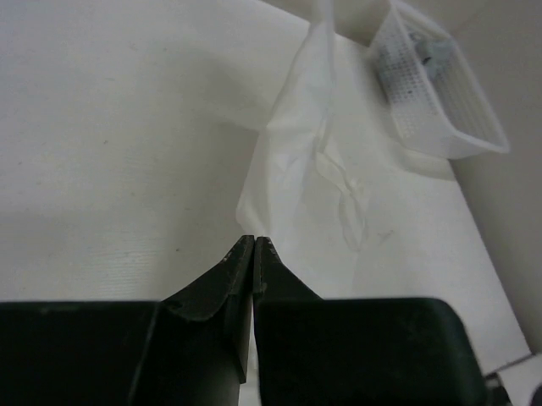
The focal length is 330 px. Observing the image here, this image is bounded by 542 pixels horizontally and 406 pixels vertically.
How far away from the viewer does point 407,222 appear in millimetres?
572

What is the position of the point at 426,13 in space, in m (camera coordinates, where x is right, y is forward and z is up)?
(0.376, 0.758, 0.451)

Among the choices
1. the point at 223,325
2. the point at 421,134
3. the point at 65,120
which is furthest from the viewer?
the point at 421,134

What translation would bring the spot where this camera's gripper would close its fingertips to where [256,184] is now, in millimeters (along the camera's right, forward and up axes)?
(-1, 62, 31)

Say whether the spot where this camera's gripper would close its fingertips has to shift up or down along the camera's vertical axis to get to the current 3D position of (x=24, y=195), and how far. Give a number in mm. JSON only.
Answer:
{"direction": "up", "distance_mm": 27}

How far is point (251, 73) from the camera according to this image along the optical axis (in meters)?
0.523

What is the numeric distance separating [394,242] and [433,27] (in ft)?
1.892

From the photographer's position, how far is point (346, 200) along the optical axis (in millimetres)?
514

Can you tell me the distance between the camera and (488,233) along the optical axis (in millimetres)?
707

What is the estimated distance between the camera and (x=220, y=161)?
41.8cm

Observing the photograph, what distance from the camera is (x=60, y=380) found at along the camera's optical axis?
0.030m

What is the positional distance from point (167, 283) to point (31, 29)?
318mm

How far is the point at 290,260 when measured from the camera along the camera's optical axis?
1.345ft

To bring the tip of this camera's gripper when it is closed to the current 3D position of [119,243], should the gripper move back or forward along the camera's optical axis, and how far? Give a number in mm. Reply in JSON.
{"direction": "forward", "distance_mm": 167}

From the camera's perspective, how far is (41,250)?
28.2 cm

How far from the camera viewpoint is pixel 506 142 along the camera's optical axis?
686 millimetres

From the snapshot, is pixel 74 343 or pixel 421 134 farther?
pixel 421 134

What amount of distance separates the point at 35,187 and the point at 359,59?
0.682 m

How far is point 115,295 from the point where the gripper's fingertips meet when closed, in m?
0.206

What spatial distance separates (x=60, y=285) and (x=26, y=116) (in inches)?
6.80

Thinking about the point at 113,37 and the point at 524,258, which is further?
the point at 524,258

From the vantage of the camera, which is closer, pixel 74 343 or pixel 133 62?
pixel 74 343

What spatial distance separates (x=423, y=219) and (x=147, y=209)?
48.6 cm

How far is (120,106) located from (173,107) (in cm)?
6.4

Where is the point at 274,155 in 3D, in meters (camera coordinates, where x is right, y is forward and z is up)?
(0.007, 0.213, 0.034)

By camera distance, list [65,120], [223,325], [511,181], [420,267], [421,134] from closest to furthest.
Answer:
[223,325] → [65,120] → [420,267] → [421,134] → [511,181]

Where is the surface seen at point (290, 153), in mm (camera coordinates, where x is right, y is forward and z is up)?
(17, 219, 36)
